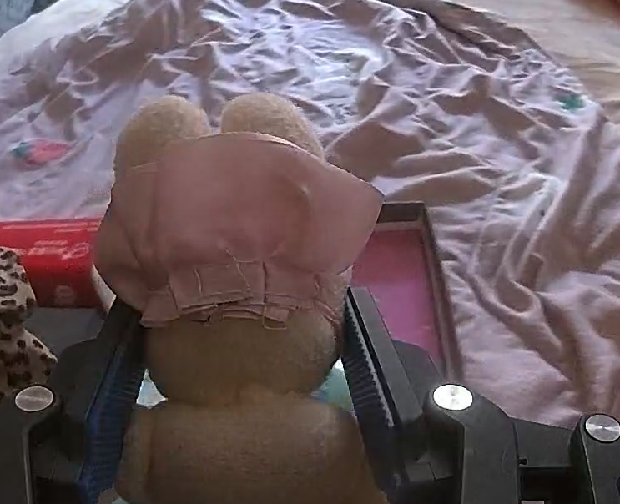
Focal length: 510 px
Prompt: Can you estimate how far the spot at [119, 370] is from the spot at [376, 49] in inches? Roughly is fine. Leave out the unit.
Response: 26

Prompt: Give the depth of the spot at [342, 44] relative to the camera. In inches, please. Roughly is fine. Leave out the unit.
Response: 28

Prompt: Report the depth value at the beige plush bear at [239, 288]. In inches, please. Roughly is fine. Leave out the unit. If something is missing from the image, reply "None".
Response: 4

